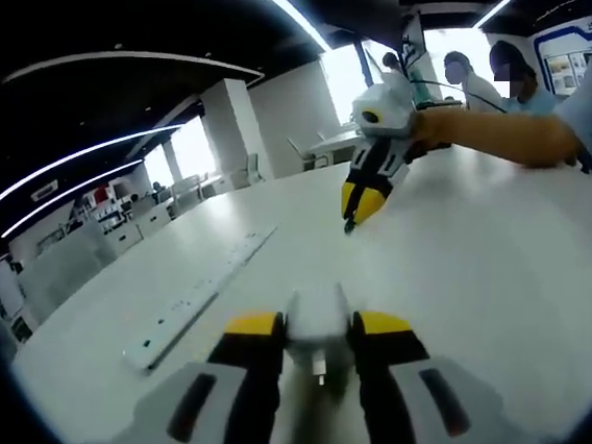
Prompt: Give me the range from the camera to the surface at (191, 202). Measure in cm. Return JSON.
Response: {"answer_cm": 237.7}

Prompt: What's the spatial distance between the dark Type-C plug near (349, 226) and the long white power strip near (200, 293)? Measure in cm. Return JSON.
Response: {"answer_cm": 19.7}

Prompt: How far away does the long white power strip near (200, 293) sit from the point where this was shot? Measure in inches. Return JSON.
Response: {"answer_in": 9.0}

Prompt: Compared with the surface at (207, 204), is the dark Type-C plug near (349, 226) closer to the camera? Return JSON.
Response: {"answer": true}

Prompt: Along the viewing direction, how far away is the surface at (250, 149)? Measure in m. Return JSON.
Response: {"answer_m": 4.005}

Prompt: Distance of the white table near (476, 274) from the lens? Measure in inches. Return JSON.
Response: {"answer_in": 4.8}

